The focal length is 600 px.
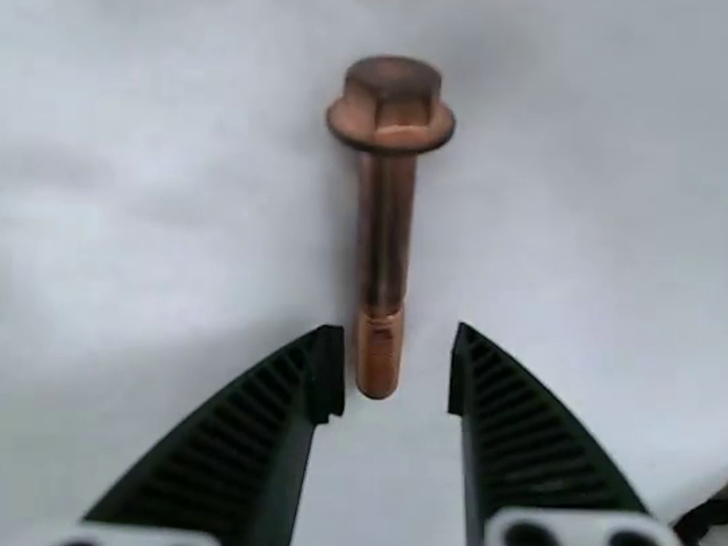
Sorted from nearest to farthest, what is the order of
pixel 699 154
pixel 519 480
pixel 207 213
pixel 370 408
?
pixel 519 480
pixel 207 213
pixel 699 154
pixel 370 408

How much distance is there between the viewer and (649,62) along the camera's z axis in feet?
0.391

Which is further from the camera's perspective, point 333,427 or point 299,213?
point 333,427

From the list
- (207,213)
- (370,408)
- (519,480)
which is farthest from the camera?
(370,408)

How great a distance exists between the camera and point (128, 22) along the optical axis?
9.4 cm

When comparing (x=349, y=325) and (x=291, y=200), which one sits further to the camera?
(x=349, y=325)

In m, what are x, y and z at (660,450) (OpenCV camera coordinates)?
(0.098, 0.058, 0.200)

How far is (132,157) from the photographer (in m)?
0.106

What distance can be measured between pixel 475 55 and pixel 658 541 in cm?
8.2

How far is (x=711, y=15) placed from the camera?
11.7 cm

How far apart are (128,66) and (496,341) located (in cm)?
10.3

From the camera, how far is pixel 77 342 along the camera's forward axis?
0.407 feet

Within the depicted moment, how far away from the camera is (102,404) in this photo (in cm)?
13.4

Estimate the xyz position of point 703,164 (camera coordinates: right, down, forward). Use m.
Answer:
(0.078, -0.025, 0.137)

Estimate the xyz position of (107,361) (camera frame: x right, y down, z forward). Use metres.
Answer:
(-0.053, 0.018, 0.128)

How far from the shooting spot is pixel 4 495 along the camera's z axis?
0.142 metres

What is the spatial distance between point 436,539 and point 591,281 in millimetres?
102

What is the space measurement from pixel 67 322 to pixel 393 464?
9.4cm

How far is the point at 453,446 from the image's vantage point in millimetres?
172

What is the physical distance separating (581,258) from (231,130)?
87mm

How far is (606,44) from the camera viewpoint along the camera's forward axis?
0.115m

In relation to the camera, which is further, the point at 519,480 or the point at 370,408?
the point at 370,408

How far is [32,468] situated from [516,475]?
111mm
